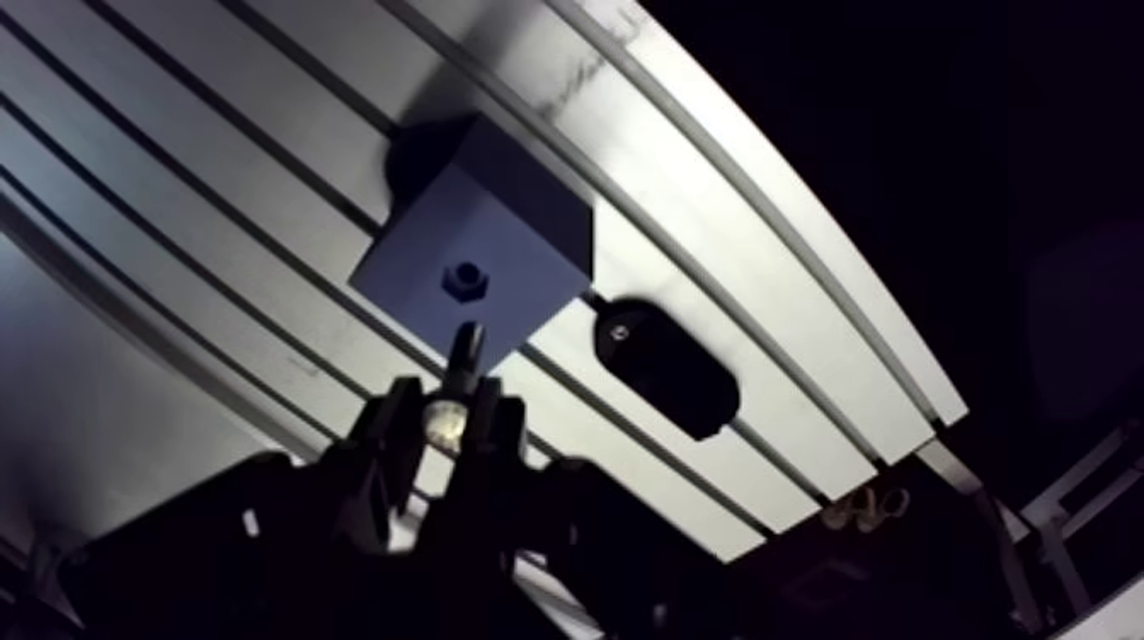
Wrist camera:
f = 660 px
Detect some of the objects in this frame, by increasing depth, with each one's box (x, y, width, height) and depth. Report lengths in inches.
gray box: [351, 116, 243, 257]; 9.9 in
black oval object: [594, 298, 147, 143]; 13.7 in

